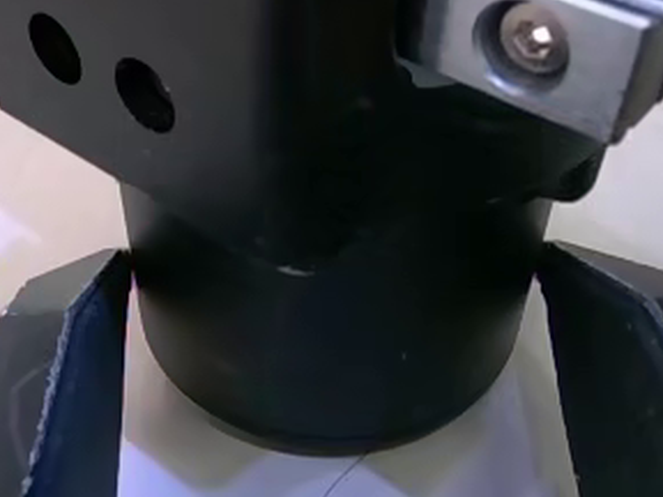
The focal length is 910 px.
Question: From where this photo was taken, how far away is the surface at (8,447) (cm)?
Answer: 6 cm

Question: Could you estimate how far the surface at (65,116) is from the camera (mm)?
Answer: 72 mm

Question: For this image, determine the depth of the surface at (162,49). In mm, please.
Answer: 61 mm

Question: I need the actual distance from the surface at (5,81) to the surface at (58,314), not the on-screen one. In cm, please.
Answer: 2 cm

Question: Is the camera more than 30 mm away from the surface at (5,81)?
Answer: yep

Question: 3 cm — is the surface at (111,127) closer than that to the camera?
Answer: nope

